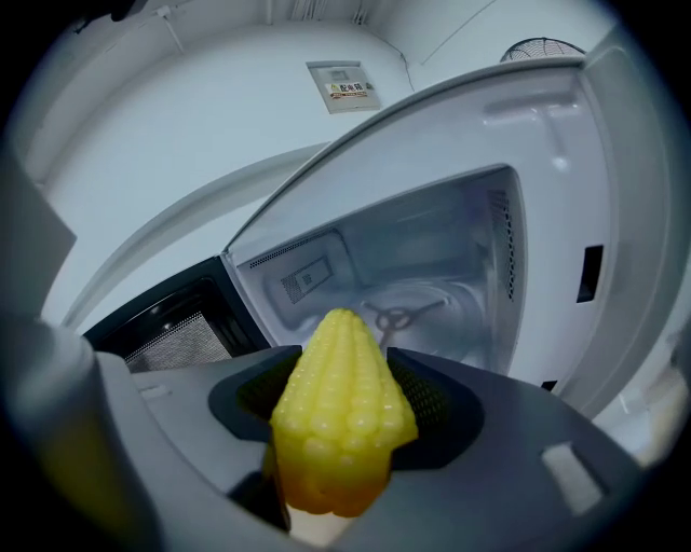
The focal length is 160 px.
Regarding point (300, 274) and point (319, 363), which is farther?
point (300, 274)

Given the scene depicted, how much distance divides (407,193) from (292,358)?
0.096m

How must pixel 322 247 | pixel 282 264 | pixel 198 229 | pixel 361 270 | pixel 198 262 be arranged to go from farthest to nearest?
1. pixel 198 229
2. pixel 361 270
3. pixel 322 247
4. pixel 282 264
5. pixel 198 262

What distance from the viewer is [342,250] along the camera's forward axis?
0.420m

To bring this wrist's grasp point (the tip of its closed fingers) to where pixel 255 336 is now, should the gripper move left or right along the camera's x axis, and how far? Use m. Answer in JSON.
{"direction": "left", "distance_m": 0.140}

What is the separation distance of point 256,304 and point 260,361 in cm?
19.9

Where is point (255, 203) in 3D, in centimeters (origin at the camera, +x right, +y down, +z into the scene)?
(-56.8, -42.4, 90.1)

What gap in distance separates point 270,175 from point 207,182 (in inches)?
14.90

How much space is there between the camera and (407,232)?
1.066ft

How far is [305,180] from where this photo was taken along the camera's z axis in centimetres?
8.1

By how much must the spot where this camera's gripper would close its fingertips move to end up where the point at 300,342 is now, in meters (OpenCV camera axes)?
(-0.077, 0.078, 0.174)

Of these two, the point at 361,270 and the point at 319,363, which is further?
the point at 361,270

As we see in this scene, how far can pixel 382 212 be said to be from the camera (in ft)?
1.100

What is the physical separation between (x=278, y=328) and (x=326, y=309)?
0.120m

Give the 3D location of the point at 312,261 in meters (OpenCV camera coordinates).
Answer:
(-0.076, -0.021, 0.363)

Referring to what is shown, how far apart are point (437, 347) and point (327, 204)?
0.654 ft

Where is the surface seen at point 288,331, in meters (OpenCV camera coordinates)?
(-0.101, 0.107, 0.269)

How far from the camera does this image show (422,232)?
1.004ft

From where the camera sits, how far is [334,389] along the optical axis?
0.207 feet

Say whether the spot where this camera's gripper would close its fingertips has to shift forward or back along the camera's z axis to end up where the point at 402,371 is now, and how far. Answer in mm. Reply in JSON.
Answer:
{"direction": "back", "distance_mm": 34}

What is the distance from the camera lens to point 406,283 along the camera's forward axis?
0.349m

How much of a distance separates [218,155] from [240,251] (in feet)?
3.225

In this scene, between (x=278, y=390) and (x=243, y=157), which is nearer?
(x=278, y=390)

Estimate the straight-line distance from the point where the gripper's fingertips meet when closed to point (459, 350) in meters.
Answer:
0.150

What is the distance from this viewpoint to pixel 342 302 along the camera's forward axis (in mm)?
382

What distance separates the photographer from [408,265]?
1.166ft

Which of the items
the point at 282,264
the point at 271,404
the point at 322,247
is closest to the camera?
the point at 271,404
